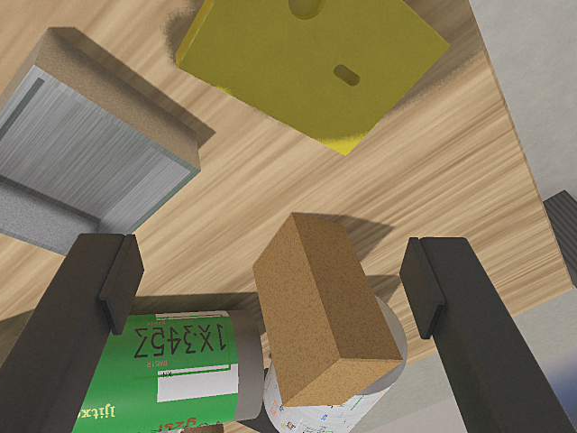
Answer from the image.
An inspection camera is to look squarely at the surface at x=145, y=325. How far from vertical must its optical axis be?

approximately 64 deg

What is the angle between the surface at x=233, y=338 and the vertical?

approximately 1 deg

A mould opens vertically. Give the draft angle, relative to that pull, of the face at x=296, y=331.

approximately 0 deg

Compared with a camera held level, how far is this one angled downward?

approximately 41 deg

